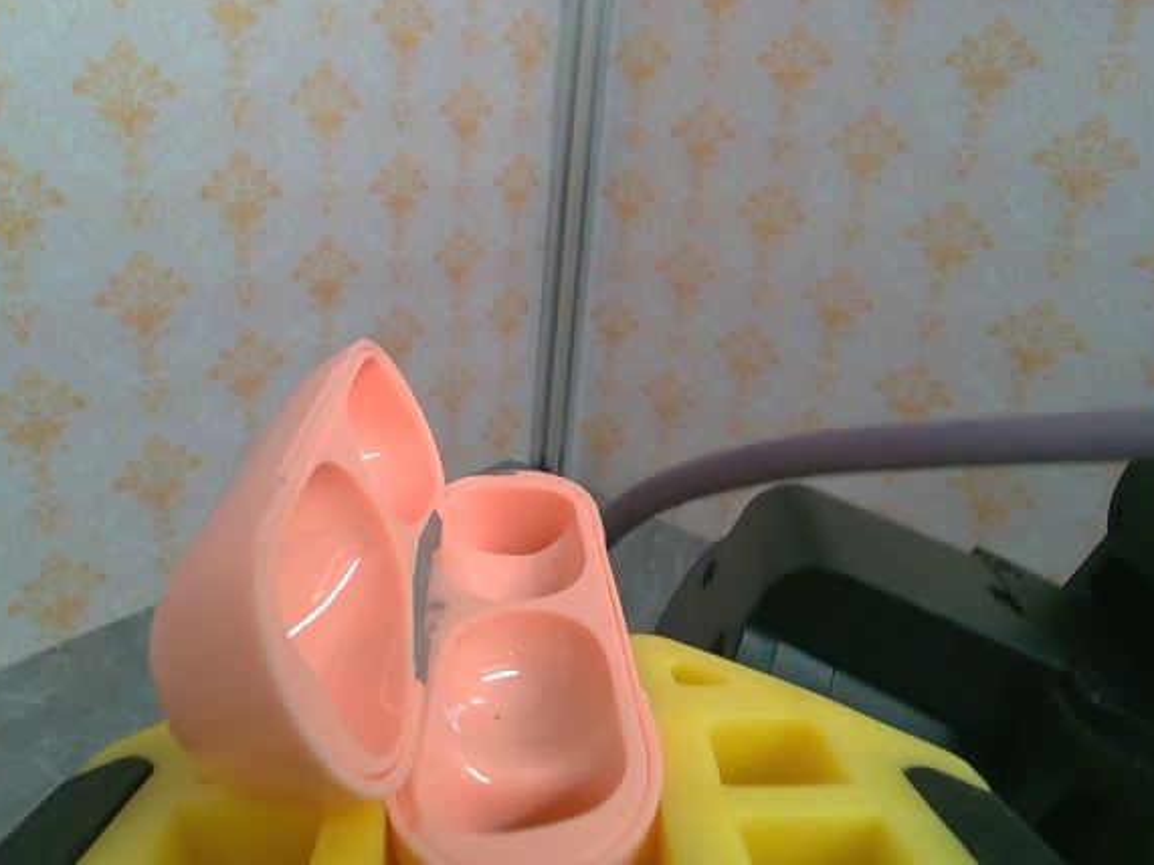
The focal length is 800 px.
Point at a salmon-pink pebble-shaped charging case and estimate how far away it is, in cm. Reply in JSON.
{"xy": [496, 718], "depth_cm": 7.0}
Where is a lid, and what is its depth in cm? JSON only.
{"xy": [279, 651], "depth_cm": 5.2}
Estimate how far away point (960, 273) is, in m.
0.585
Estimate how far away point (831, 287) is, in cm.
64.9
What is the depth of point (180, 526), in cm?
56.5
